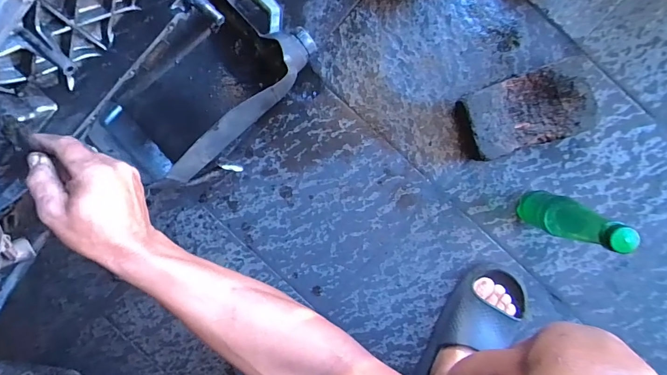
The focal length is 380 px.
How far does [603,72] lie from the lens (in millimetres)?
556

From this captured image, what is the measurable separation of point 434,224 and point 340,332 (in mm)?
305

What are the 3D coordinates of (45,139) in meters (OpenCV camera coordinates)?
(-0.254, -0.042, 0.330)

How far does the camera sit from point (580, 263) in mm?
604

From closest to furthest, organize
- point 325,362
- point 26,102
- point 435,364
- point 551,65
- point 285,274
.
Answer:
point 325,362 < point 26,102 < point 551,65 < point 435,364 < point 285,274

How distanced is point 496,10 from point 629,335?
1.879ft

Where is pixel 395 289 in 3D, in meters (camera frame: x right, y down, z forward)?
(0.105, 0.174, 0.636)

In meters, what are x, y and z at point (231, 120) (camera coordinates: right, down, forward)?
(-0.145, -0.095, 0.530)

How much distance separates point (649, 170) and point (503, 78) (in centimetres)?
26.3

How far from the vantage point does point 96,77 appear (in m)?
0.414

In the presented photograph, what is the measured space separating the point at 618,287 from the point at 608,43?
38.4 centimetres

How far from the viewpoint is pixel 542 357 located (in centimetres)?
27.2

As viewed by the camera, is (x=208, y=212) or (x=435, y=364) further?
(x=208, y=212)

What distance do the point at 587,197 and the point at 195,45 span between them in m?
0.668

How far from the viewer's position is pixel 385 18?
1.926 feet

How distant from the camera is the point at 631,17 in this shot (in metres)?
0.538

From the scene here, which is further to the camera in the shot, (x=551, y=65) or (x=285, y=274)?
(x=285, y=274)

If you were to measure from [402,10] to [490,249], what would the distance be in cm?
40.5

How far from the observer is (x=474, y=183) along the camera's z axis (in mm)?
599

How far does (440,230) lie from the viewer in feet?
2.020

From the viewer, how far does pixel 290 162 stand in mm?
629

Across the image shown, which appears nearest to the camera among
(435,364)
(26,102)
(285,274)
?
(26,102)
